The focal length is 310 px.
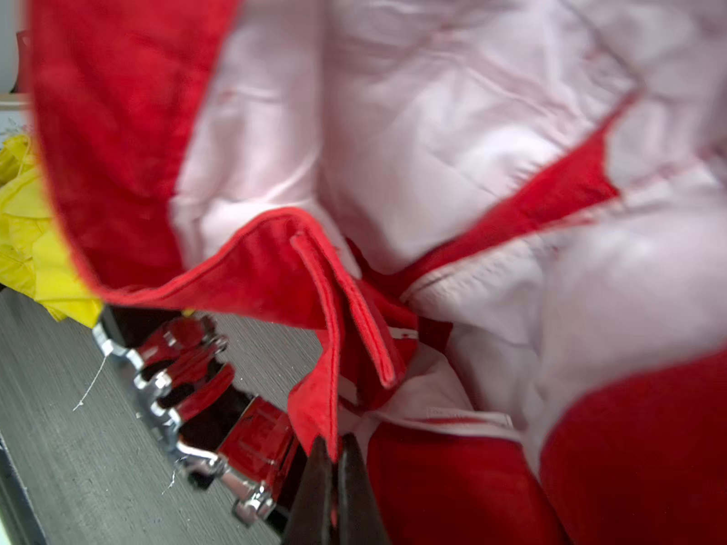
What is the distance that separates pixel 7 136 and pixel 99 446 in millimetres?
475

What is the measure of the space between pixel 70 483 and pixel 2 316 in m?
0.217

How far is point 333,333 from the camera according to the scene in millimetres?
81

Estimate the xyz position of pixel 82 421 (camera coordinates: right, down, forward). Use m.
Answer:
(-0.326, 0.161, 0.326)

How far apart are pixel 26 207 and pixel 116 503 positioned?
1.045ft

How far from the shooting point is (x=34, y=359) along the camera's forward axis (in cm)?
33.8

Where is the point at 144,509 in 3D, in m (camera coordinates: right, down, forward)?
(-0.237, 0.238, 0.308)

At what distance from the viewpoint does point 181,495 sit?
0.322 m

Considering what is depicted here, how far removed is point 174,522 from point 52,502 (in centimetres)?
12.6

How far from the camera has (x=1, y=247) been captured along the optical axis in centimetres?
31.4

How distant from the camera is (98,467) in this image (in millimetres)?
313

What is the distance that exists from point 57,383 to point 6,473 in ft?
0.287

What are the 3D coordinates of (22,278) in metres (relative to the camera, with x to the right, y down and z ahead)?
(-0.402, 0.007, 0.326)

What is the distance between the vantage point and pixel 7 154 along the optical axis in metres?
0.360

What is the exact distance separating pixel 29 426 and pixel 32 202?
0.769 ft

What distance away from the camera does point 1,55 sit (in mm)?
427

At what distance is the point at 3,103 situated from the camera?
44.1 centimetres

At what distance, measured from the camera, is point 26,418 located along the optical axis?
312mm
